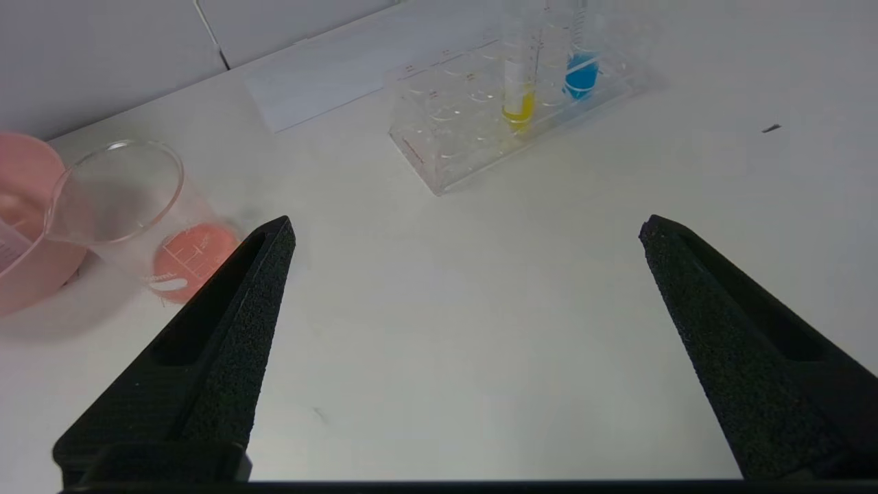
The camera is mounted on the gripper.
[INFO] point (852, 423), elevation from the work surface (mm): 259
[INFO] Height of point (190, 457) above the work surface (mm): 262
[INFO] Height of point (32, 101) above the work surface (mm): 40
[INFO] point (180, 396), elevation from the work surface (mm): 257
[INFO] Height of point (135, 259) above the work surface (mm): 81
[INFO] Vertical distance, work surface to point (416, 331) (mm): 0
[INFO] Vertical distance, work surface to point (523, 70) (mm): 82
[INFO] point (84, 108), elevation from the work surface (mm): 16
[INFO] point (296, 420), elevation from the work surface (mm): 0
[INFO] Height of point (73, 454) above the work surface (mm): 262
